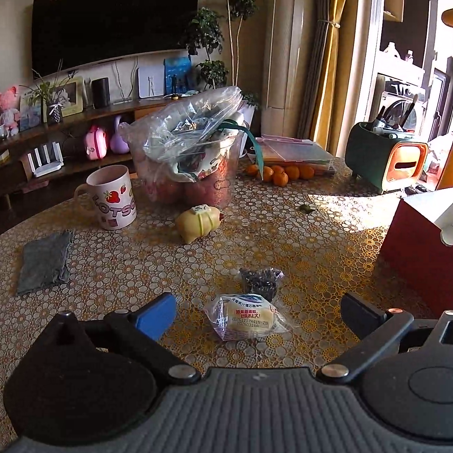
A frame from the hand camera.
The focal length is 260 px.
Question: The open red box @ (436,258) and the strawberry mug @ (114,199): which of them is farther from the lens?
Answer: strawberry mug

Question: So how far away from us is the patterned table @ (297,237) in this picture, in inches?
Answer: 17.1

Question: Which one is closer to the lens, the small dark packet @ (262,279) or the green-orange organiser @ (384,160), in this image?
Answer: small dark packet

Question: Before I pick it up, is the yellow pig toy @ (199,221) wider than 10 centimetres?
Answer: No

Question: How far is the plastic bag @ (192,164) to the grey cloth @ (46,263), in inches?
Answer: 12.1

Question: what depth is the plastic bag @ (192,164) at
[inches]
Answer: 16.7

